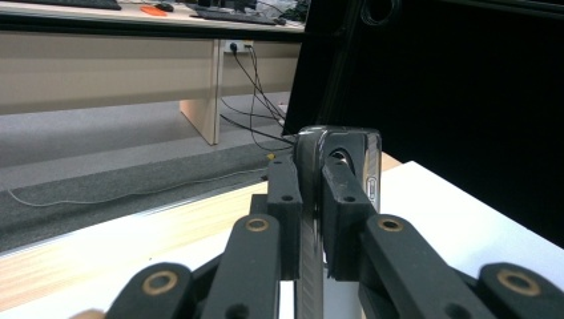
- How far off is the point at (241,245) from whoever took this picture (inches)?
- 2.5 in.
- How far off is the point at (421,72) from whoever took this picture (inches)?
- 46.3 in.
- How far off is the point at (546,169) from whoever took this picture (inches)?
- 36.3 in.
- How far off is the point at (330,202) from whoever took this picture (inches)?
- 3.3 in.
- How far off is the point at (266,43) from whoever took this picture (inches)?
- 65.7 in.
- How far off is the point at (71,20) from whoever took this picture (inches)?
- 35.8 in.
